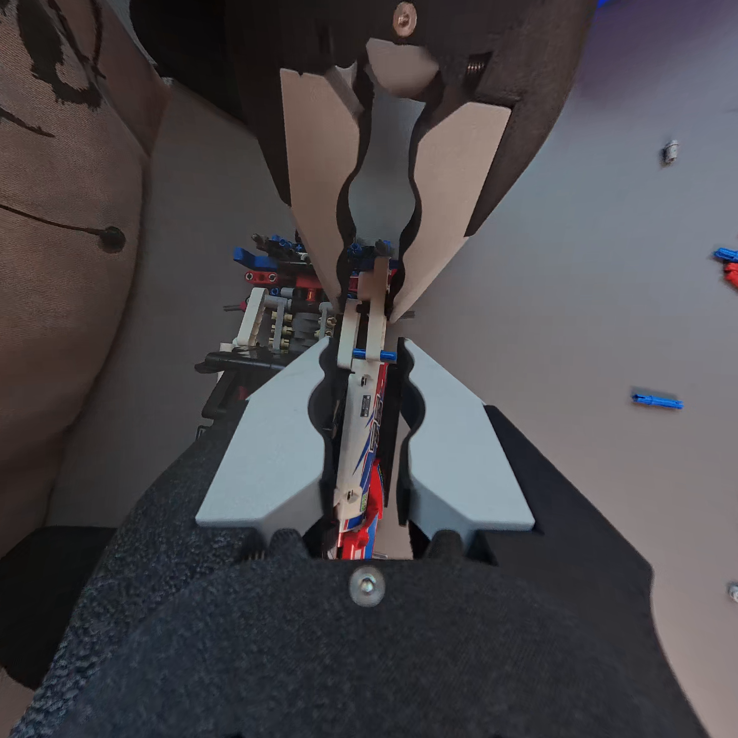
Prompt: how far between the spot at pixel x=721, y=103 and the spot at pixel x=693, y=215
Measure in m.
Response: 0.063 meters.

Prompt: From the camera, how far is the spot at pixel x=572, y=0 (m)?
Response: 0.072 meters.

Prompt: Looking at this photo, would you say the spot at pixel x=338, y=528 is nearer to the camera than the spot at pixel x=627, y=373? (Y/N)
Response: Y.

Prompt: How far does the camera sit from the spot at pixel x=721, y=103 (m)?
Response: 0.176 meters.

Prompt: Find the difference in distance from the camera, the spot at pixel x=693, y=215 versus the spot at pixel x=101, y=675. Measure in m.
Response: 0.138 meters.

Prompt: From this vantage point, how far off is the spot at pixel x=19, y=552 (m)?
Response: 0.248 meters.

